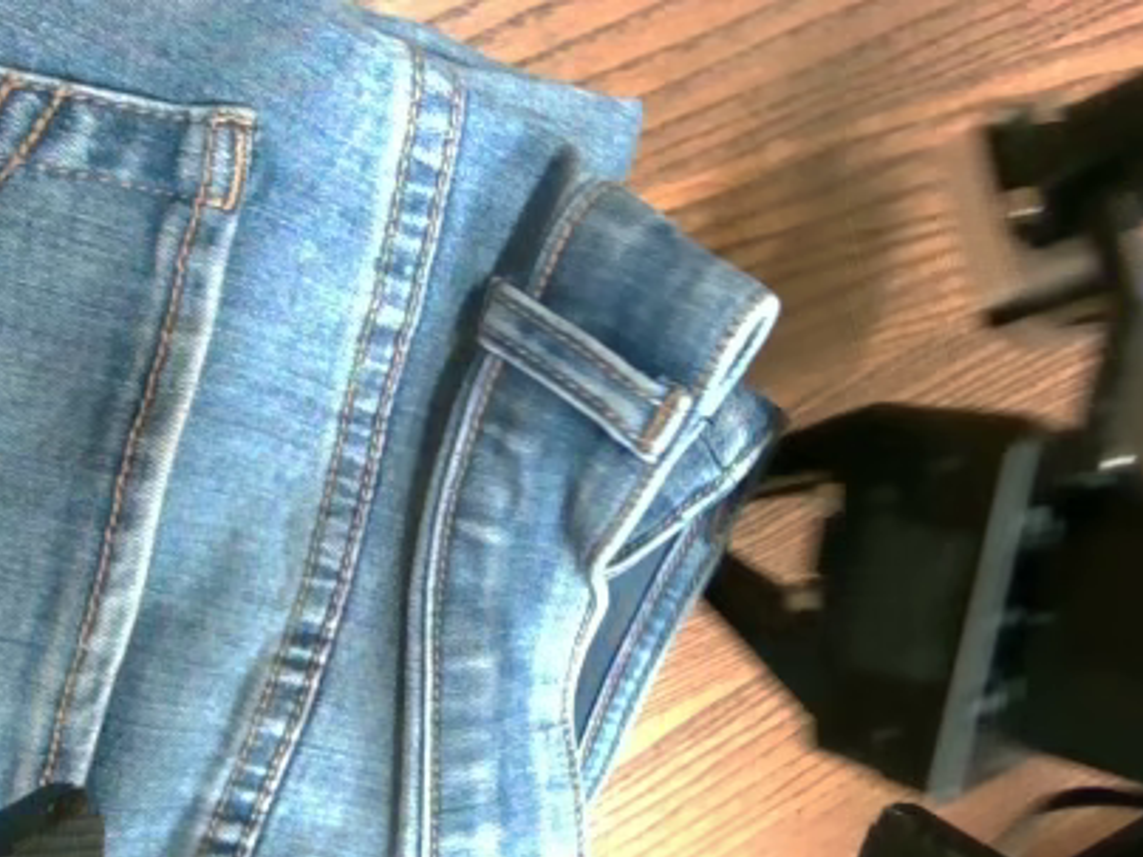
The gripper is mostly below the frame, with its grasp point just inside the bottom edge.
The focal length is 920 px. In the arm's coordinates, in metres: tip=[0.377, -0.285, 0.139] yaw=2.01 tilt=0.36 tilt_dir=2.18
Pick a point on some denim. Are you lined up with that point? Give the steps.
Denim: pixel (179, 428)
Where the gripper would land: (311, 508)
Gap right in the image: about -0.022 m
Gap up in the image: about 0.020 m
Image right, in the arm's axes = (cos(yaw), sin(yaw)) = (cos(2.01), sin(2.01)) = (-0.425, 0.905)
Image up, in the arm's axes = (-sin(yaw), cos(yaw)) = (-0.905, -0.425)
Move = gap right * image right + gap up * image up = -0.022 * (-0.425, 0.905) + 0.020 * (-0.905, -0.425) = (-0.009, -0.028) m
New position = tip + move = (0.377, -0.285) + (-0.009, -0.028) = (0.368, -0.313) m
Distance to move = sqrt((-0.009)^2 + (-0.028)^2) = 0.029 m
Lined up (within 0.02 m)? 0.029 >= 0.02, so no
